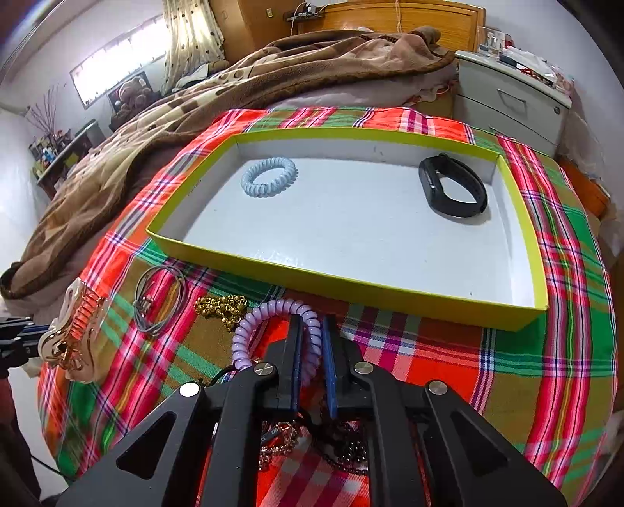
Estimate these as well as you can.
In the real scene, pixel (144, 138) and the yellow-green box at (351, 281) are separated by 82.4 cm, point to point.
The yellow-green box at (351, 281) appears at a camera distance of 11.0 cm.
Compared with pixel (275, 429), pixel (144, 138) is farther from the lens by 46.6 cm.
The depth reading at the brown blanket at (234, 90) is 41.8 cm.
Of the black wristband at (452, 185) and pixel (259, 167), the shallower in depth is the black wristband at (452, 185).
